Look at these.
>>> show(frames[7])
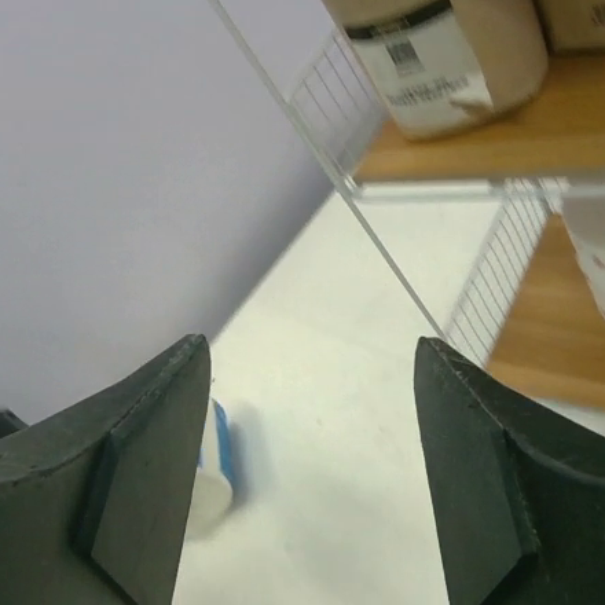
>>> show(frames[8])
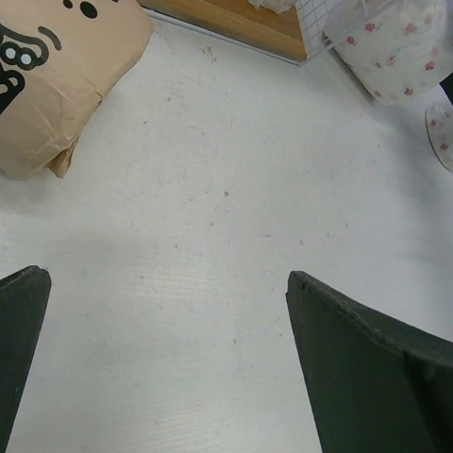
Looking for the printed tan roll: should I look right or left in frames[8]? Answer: Left
